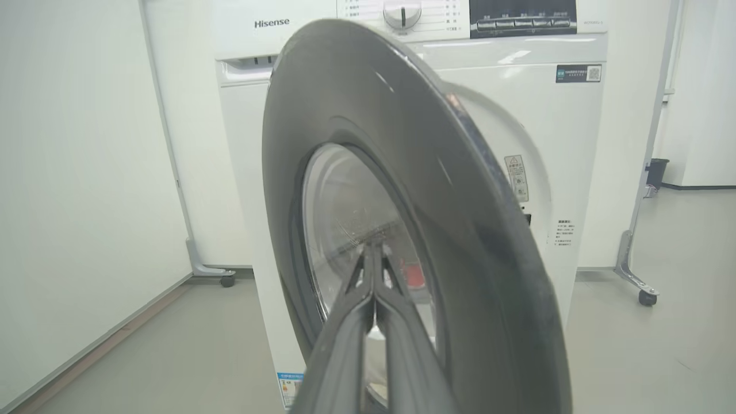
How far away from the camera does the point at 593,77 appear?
37.7 cm

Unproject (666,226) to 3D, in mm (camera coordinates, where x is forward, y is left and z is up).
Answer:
(1703, -1884, -36)

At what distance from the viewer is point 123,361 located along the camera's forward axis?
78.6 cm

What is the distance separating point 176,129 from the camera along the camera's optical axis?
1027 mm

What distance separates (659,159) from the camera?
7.930 ft

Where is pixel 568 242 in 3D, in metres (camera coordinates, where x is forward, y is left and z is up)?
(0.451, -0.324, -0.035)

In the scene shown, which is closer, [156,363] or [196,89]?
[156,363]

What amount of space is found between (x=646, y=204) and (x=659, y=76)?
1.901m

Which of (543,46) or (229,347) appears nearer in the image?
(543,46)

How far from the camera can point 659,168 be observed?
94.70 inches

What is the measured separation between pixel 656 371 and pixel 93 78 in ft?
5.696

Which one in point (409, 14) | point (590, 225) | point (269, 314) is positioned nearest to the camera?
point (409, 14)

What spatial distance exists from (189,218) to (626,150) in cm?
164.6

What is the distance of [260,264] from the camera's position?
0.515m

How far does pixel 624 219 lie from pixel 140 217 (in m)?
1.727

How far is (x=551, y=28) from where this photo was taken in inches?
14.50

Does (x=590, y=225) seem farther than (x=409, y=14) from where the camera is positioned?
Yes

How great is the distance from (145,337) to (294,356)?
679 mm

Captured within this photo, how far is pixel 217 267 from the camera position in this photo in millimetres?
1205

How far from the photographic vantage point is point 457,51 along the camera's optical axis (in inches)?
15.21

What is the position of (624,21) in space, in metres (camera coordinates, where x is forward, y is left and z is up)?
(0.804, -0.777, 0.608)

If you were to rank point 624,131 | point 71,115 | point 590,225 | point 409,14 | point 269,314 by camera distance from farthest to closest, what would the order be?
point 590,225 > point 624,131 > point 71,115 > point 269,314 > point 409,14

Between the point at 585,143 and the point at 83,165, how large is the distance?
1167 millimetres
